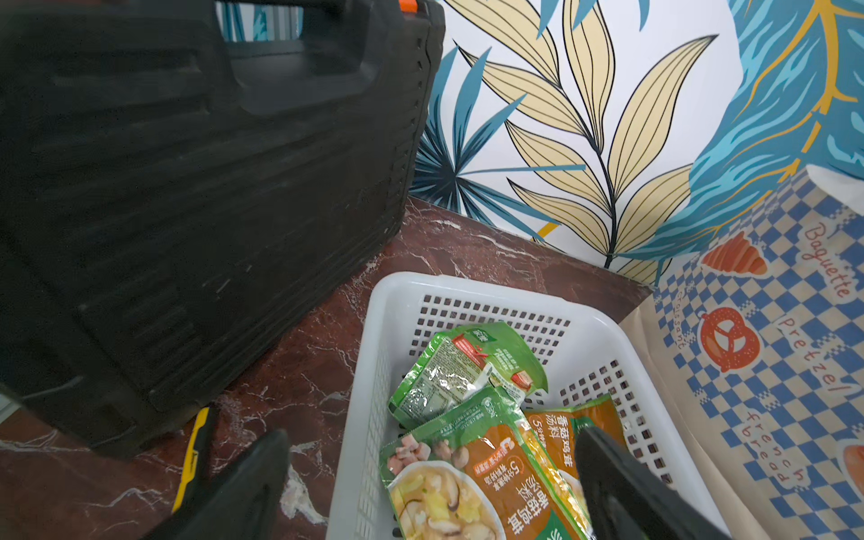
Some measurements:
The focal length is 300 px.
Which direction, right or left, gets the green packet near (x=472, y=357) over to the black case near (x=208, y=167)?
left

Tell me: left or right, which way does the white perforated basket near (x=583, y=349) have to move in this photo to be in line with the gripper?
left

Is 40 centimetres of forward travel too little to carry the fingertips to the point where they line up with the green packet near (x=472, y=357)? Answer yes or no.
no

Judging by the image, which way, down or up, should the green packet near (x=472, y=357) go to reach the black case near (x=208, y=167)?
up

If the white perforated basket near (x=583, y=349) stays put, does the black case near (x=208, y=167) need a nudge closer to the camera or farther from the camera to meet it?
farther

